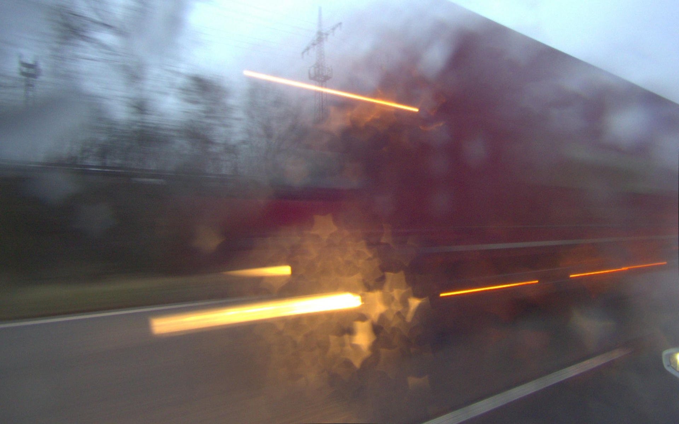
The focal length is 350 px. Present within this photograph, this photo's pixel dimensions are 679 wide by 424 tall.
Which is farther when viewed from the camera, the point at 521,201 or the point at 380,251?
the point at 521,201

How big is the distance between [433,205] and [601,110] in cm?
356

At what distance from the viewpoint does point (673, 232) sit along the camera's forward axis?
22.2 feet

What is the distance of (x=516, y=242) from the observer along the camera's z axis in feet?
13.8

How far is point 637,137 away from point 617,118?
70 cm

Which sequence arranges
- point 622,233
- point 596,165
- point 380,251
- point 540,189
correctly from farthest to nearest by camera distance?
point 622,233, point 596,165, point 540,189, point 380,251

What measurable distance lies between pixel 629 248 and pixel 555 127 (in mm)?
3113

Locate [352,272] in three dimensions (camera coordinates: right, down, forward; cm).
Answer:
(11, 62, 387)

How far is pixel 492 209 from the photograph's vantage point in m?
4.25

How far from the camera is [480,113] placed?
14.2 feet

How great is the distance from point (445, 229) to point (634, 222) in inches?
169

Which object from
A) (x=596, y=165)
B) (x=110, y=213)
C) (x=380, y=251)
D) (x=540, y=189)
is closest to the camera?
(x=380, y=251)

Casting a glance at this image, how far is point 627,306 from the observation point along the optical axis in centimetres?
569

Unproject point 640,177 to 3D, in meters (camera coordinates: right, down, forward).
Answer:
(5.11, -0.60, 5.95)

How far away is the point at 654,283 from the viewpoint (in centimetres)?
635

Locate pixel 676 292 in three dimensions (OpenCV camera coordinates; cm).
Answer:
(651, 145, 677)

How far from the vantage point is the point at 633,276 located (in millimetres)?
6217

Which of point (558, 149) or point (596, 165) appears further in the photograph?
point (596, 165)

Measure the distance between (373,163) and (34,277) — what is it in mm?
8783

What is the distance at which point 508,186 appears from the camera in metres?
4.07

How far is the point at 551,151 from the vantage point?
14.5 feet

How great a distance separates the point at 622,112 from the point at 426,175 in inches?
155

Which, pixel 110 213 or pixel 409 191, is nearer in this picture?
pixel 409 191
